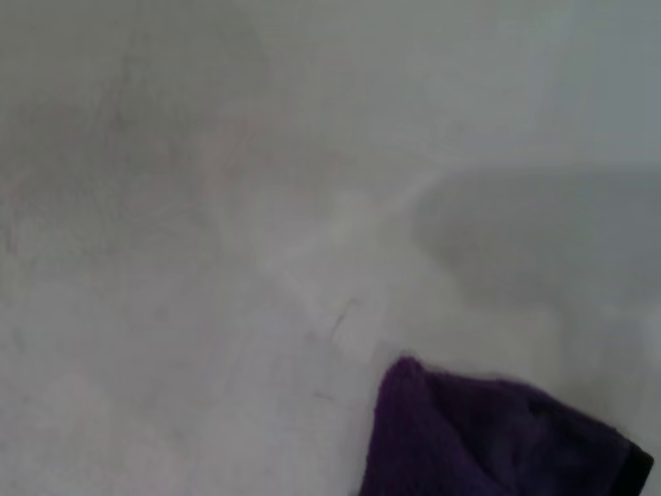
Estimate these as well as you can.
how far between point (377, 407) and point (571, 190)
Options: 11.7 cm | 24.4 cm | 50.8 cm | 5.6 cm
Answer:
11.7 cm
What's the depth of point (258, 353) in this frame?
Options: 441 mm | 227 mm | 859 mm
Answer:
227 mm
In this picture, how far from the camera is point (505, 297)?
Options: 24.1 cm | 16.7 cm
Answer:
24.1 cm
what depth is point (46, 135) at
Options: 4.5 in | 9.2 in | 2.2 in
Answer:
9.2 in
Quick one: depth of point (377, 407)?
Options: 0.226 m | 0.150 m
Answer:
0.226 m
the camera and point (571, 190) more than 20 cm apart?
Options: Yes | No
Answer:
Yes
